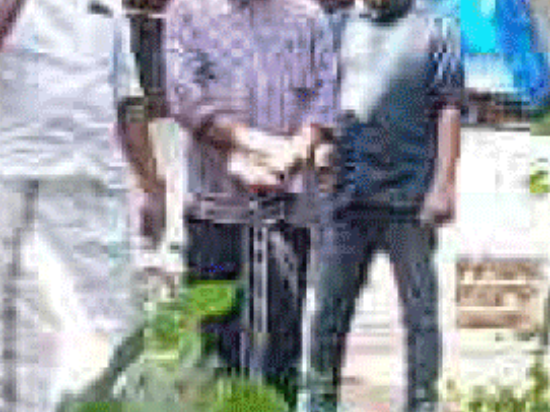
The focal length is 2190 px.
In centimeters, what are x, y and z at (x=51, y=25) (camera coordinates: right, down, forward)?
(-53, -43, 535)

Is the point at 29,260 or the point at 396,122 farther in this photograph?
the point at 396,122

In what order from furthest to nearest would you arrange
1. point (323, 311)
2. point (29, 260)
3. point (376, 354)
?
point (376, 354), point (323, 311), point (29, 260)

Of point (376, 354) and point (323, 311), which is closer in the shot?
point (323, 311)

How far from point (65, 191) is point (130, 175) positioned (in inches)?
10.7

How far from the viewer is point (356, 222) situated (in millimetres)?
6320

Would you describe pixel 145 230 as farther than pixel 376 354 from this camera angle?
No

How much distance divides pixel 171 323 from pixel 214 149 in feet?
8.47

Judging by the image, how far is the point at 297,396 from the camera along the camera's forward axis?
580 centimetres

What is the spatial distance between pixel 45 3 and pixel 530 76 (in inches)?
172

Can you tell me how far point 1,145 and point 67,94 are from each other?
0.20 m

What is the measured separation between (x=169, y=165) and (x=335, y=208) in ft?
23.5

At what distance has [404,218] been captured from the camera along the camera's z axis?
632 centimetres

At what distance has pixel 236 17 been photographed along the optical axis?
241 inches

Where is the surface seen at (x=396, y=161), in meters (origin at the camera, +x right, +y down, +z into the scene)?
(0.35, -0.13, 6.31)

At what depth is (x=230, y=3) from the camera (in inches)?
242

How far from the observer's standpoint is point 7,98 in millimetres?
5299

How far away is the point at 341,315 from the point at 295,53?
75 cm

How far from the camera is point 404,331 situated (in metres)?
6.37

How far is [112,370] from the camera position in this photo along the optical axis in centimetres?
334

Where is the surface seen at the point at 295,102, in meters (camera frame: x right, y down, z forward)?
(0.06, -0.29, 6.12)

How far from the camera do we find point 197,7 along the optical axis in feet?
20.2

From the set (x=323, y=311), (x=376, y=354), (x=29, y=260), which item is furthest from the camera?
(x=376, y=354)
